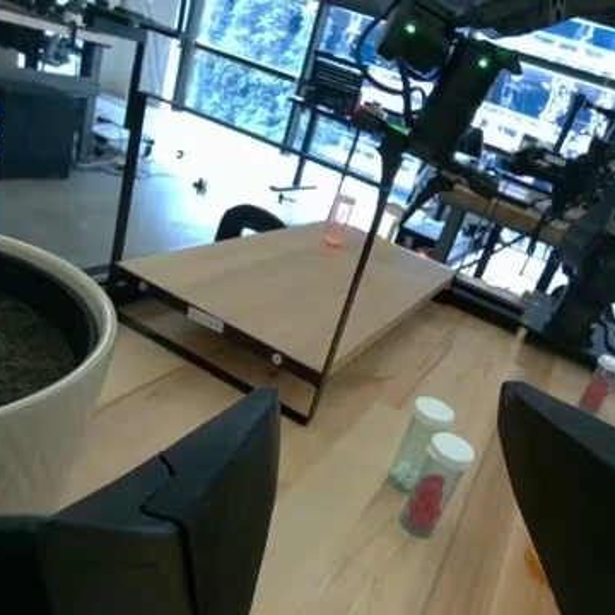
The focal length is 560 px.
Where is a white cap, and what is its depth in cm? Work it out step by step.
Location: (448, 450)
Opposite edges: (430, 440), (472, 461)
Apparent span = √((472 - 430)² + (461 - 440)²) = 47 px
Actual span ≈ 2.6 cm
Distance from the camera = focal length · actual span / apparent span = 560 · 2.6 / 47 = 31.0 cm
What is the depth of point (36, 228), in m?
2.46
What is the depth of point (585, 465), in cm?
7.5
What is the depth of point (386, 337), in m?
0.60
